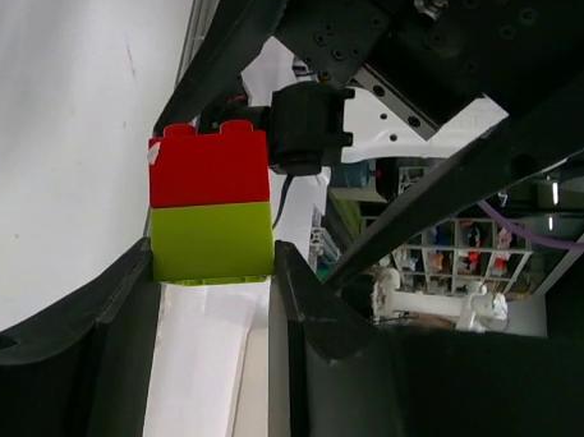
Can I get the width of the lime green brick?
Answer: About 0.020 m
Can I get the width of the red lego?
Answer: About 0.019 m
What's the span of the lime green brick along its longest direction?
Answer: About 0.031 m
How long would the red lego be if I held it up to a ruler?
Answer: About 0.032 m
How far is it from the lime green brick @ (203, 244) over to the red lego @ (212, 168)?
Answer: About 0.020 m
